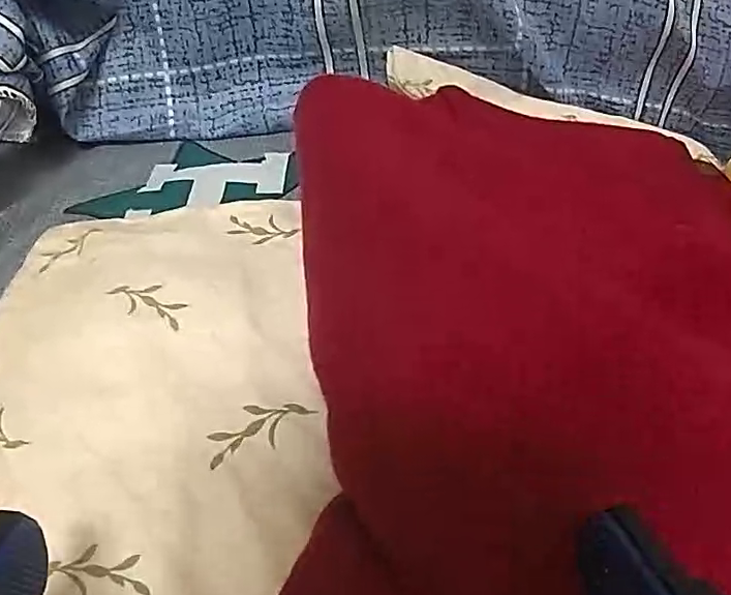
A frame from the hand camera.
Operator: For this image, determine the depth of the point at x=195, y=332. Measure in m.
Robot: 0.155
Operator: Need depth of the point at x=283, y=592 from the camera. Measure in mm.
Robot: 107
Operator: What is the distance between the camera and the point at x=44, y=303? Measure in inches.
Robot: 6.7
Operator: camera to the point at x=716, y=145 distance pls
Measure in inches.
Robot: 10.2
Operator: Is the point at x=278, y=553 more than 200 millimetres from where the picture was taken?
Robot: nope
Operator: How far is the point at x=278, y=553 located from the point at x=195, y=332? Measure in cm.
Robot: 6.2
